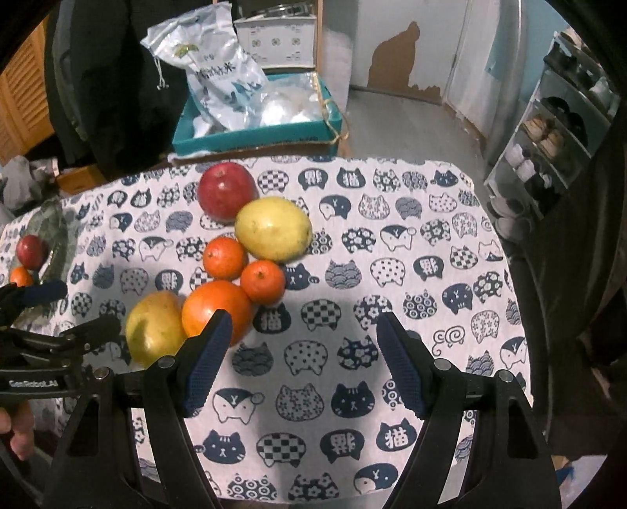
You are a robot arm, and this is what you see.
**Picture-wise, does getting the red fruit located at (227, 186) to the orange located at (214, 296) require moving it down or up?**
Down.

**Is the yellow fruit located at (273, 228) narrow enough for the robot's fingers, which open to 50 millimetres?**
No.

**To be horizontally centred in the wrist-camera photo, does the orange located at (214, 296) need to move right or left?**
Right.

